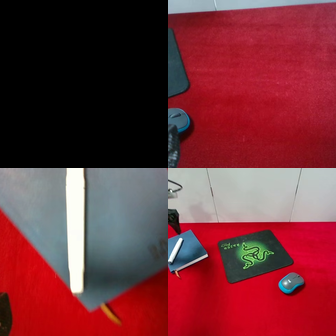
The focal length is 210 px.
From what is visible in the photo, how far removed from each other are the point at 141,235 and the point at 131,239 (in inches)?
0.44

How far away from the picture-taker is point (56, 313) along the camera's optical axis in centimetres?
27.0

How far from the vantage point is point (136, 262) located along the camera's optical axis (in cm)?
23.6

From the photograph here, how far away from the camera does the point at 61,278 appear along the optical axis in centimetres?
24.0

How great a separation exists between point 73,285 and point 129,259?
0.07m

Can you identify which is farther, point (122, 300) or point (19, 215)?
point (122, 300)

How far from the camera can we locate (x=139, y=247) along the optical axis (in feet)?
0.76

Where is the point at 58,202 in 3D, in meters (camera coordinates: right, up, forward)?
(-0.025, 0.049, 0.213)

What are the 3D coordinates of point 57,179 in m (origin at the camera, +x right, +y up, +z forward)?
(-0.026, 0.069, 0.206)

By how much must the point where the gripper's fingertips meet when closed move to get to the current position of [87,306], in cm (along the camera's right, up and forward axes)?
(-0.2, -3.4, 12.9)

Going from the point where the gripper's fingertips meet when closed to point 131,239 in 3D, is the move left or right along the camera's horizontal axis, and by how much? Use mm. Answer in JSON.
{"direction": "right", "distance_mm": 44}

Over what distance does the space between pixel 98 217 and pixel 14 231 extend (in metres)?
0.09

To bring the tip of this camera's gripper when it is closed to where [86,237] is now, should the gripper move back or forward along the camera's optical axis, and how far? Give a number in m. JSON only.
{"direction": "forward", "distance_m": 0.102}

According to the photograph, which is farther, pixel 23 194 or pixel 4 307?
pixel 23 194

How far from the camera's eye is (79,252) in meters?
0.22

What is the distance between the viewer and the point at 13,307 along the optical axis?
102 millimetres

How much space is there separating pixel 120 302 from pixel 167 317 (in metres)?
0.16

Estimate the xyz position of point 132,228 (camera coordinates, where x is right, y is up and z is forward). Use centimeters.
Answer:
(5.1, 2.5, 22.4)

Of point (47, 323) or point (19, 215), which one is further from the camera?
point (47, 323)

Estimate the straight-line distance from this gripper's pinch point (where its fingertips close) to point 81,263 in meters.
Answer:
0.10

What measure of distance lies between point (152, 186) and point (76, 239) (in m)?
0.09

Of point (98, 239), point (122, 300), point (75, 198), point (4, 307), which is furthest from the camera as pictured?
point (122, 300)

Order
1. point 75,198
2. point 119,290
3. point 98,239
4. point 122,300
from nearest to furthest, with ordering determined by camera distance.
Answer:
point 75,198
point 98,239
point 119,290
point 122,300

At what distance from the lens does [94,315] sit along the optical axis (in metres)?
0.27

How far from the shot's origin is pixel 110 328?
0.920 feet

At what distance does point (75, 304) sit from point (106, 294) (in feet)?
0.15

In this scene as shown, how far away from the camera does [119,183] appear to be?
209 mm
